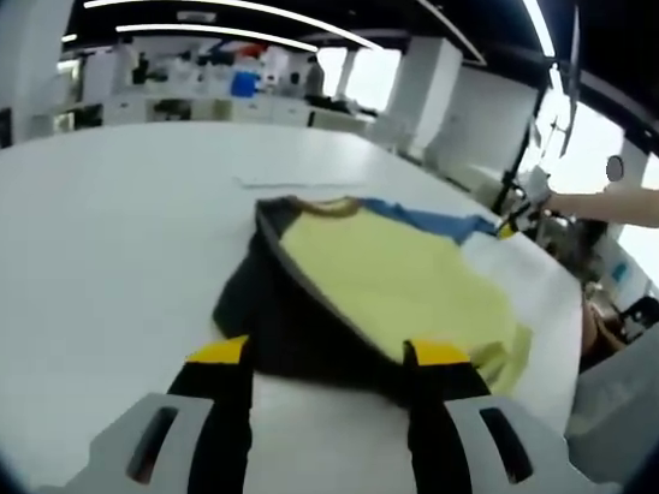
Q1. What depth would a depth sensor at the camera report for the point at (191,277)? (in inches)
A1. Around 8.6 in.

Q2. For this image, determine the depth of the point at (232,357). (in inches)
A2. Around 3.7 in.

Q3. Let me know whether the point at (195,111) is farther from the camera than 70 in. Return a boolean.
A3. True

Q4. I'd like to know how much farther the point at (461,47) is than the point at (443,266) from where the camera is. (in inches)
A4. Around 107.5 in.

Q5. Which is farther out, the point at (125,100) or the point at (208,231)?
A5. The point at (125,100).

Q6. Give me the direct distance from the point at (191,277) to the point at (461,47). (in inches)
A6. Around 205.7 in.

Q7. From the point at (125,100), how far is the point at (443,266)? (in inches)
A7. Around 89.9 in.

